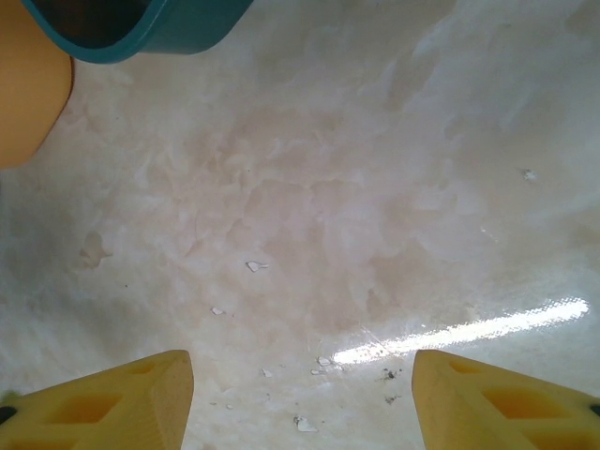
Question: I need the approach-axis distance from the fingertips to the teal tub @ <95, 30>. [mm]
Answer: 126

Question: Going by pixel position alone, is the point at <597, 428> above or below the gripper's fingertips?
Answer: below

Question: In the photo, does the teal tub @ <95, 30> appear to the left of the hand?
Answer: yes

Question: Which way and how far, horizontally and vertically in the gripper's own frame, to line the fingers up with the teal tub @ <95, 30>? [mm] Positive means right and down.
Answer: -96, -82

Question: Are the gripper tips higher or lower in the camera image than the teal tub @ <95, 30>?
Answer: lower

